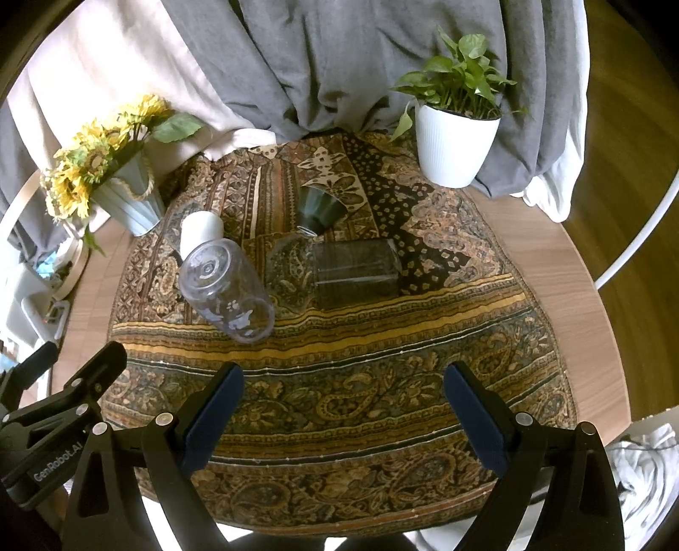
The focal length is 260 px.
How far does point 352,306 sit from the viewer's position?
310 millimetres

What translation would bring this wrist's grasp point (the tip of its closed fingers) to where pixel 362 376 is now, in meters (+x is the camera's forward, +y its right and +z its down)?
(0.138, 0.019, 0.055)

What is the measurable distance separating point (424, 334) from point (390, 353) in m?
0.046

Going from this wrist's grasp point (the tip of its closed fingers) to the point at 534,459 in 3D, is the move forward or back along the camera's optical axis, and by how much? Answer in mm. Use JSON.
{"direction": "back", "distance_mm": 83}

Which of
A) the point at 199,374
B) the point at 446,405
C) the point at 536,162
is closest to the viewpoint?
the point at 446,405

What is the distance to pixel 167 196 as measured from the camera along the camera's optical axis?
46.5cm

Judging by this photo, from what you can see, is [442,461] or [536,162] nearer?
[442,461]

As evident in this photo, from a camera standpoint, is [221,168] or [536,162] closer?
[536,162]

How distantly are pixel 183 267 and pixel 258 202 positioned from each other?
0.265 meters

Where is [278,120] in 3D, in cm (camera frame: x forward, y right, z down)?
(41.2, -12.4, -32.6)

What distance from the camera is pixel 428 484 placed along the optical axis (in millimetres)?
199

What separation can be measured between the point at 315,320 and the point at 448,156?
12.76 inches

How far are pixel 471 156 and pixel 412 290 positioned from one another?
9.79 inches

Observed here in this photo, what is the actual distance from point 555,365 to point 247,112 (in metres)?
0.719

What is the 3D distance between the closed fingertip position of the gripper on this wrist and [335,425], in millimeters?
152

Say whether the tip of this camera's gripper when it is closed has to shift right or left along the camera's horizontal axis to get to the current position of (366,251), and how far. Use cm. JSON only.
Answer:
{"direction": "right", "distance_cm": 2.4}

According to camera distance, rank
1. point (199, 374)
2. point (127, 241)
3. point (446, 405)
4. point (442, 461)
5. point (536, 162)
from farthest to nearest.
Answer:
point (127, 241)
point (536, 162)
point (199, 374)
point (446, 405)
point (442, 461)

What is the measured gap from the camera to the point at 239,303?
216 millimetres

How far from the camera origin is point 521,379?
0.795 ft

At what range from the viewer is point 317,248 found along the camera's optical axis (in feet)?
0.943

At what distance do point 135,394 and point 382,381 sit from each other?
33.8 centimetres

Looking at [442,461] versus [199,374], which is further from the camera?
[199,374]

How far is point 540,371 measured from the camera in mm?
242

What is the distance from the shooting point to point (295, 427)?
0.794 feet

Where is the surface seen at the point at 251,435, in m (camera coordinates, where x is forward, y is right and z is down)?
(0.238, -0.100, 0.157)

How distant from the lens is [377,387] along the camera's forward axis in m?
0.259

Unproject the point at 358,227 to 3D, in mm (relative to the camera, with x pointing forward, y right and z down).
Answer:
(372, 22, -91)
